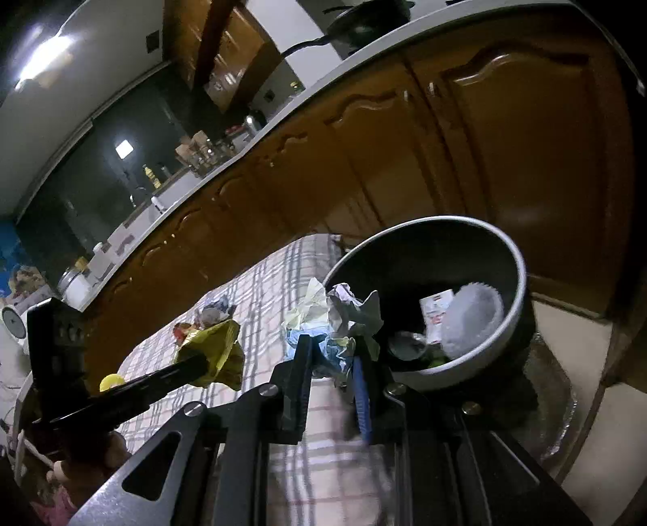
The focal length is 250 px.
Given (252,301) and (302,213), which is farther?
(302,213)

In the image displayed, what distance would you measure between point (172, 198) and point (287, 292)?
6.147ft

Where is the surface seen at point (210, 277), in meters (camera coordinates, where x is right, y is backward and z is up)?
(-0.767, -1.527, -0.006)

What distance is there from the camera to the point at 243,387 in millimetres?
260

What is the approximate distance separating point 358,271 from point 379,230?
727 millimetres

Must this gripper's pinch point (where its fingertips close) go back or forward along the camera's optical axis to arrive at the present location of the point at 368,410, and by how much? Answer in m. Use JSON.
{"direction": "back", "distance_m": 0.058}

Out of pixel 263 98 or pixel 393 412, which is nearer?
pixel 393 412

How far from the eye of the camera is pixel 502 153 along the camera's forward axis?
40.5 cm

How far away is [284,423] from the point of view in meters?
0.069

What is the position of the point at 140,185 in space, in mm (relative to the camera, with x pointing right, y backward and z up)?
(-1566, -1575, 768)

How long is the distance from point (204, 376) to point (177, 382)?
0.100ft

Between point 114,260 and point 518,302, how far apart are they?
2.290 meters

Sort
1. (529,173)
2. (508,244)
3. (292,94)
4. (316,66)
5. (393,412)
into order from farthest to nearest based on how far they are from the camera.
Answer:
(292,94)
(316,66)
(529,173)
(508,244)
(393,412)

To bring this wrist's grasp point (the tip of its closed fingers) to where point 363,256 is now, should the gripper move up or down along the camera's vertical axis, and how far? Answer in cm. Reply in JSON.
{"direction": "up", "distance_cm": 6.2}

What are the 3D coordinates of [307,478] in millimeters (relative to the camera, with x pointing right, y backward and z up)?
(-15, -139, -146)

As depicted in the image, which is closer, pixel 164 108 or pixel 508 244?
pixel 508 244

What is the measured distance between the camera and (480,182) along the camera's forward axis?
506 mm

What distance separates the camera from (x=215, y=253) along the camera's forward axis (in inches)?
59.73

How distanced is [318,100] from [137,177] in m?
1.839

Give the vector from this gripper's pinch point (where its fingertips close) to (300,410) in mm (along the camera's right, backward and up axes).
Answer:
(-10, 55, -8)

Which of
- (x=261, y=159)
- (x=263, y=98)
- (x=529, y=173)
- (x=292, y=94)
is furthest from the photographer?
(x=263, y=98)

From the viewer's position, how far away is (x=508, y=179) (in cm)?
43.8

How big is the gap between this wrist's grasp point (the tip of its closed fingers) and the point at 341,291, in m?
0.034

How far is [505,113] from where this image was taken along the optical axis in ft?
1.087

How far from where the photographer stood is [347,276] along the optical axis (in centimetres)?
29.9

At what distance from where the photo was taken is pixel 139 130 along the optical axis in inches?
57.60

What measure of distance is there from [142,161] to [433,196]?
7.291 ft
